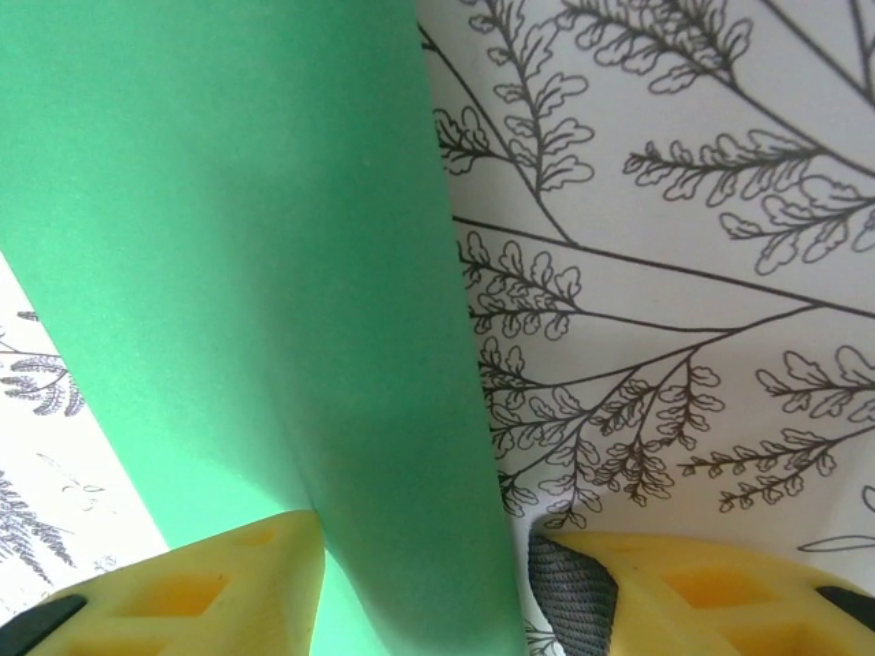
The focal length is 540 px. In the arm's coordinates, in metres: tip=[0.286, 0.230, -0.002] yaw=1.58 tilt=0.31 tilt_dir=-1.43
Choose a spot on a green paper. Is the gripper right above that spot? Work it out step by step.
Green paper: at (226, 231)
Spot straight below the gripper: (448, 530)
Gap right in the image ≈ -0.029 m
Gap up in the image ≈ 0.054 m
Image right, in the arm's axes = (cos(yaw), sin(yaw)) = (cos(1.58), sin(1.58)) = (-0.009, 1.000)
Image up, in the arm's axes = (-sin(yaw), cos(yaw)) = (-1.000, -0.009)
Move = gap right × image right + gap up × image up = -0.029 × (-0.009, 1.000) + 0.054 × (-1.000, -0.009) = (-0.054, -0.029) m
New position = tip + move = (0.286, 0.230) + (-0.054, -0.029) = (0.232, 0.201) m
Length of the move = √((-0.054)² + (-0.029)²) = 0.061 m
Lined up (within 0.02 m)? 0.061 ≥ 0.02, so no
